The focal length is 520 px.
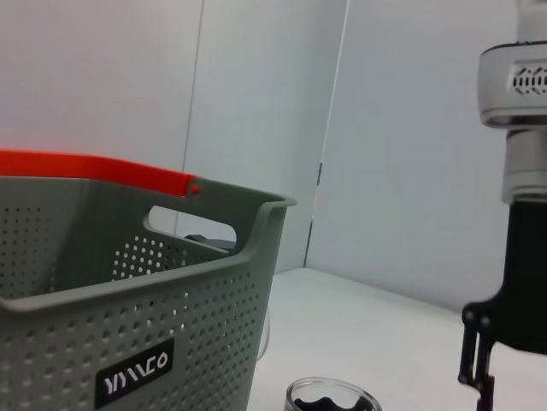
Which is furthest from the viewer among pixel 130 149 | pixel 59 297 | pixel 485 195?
pixel 485 195

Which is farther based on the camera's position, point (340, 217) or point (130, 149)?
point (340, 217)

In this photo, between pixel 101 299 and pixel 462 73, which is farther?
pixel 462 73

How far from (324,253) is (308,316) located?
0.272 metres

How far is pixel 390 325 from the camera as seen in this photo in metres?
0.757

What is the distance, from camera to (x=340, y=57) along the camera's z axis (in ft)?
3.190

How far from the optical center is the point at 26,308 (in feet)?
0.718

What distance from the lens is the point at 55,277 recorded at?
530mm

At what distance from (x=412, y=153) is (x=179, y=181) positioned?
0.529 metres

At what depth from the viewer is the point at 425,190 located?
0.904 metres

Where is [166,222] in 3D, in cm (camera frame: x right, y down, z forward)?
(-13.1, 1.7, 67.1)

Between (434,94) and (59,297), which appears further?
(434,94)

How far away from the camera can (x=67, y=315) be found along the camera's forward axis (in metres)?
0.242

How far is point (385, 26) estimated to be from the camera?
92.9 cm

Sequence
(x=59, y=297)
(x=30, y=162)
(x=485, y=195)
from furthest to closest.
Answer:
1. (x=485, y=195)
2. (x=30, y=162)
3. (x=59, y=297)

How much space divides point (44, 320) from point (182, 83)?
45.5 cm

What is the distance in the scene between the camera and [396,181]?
928 mm

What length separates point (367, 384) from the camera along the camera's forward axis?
55.9 centimetres

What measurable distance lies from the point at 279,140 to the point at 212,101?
0.618 ft

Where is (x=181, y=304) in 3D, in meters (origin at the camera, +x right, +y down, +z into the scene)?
(-0.052, 0.057, 0.314)

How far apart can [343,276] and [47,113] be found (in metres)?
0.638

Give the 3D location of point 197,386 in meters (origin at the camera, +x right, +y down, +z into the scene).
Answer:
(-0.047, 0.118, 0.348)

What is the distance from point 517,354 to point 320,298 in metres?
0.287
